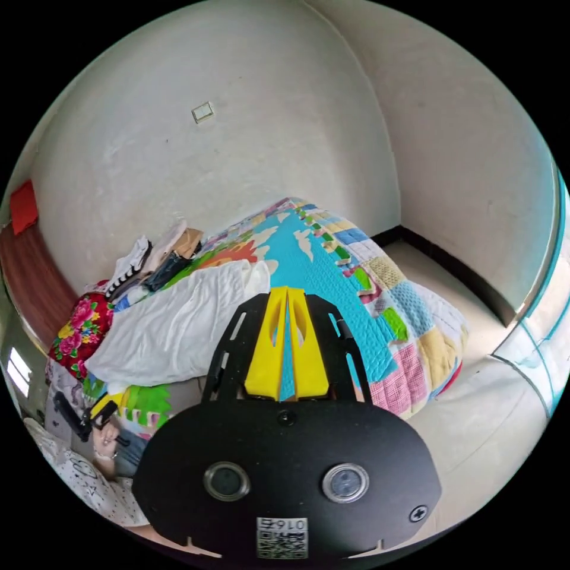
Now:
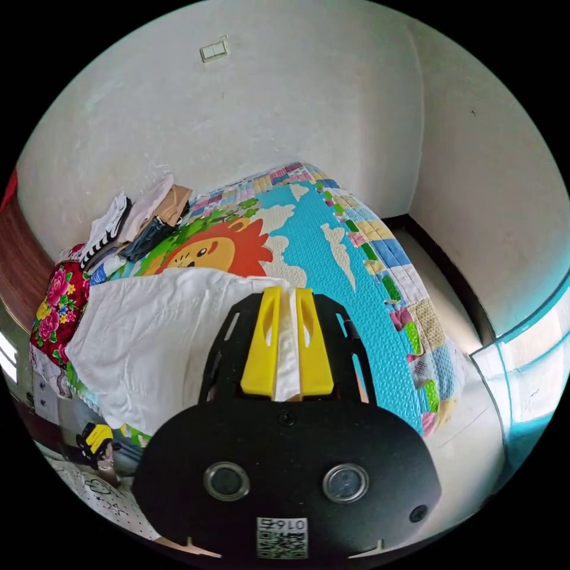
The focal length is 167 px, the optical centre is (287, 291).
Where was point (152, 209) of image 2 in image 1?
[170, 246]
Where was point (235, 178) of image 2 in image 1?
[237, 219]
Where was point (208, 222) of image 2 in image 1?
[215, 252]
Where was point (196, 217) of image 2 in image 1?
[207, 251]
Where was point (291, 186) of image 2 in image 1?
[278, 215]
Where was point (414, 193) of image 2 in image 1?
[399, 203]
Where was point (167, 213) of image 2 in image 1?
[183, 248]
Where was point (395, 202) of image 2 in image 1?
[384, 215]
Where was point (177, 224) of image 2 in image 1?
[192, 258]
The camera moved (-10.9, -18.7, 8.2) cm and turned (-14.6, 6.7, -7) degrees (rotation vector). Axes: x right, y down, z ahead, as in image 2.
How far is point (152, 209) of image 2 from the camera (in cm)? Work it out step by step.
Match in image 1: (170, 246)
Lens distortion: too large to triangulate
Estimated depth ~ 64.4 cm
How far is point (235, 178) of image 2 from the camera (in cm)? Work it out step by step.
Match in image 1: (237, 219)
Lens distortion: too large to triangulate
Estimated depth ~ 100.5 cm
